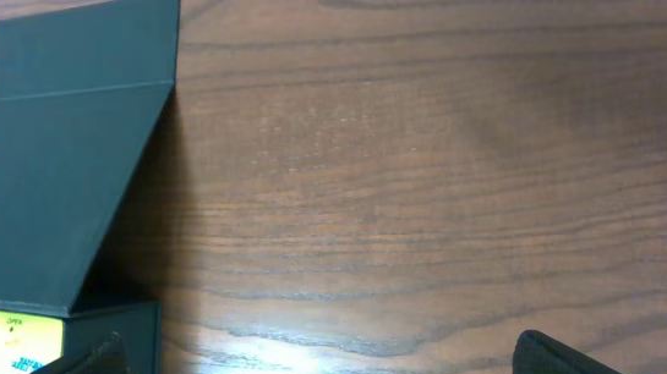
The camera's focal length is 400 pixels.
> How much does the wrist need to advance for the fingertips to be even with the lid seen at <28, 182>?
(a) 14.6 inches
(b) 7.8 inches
(b)
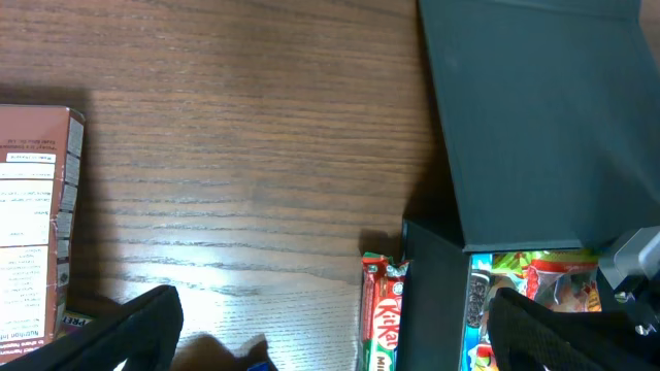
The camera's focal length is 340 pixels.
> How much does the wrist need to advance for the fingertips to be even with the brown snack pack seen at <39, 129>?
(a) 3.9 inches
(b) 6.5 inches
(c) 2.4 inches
(a)
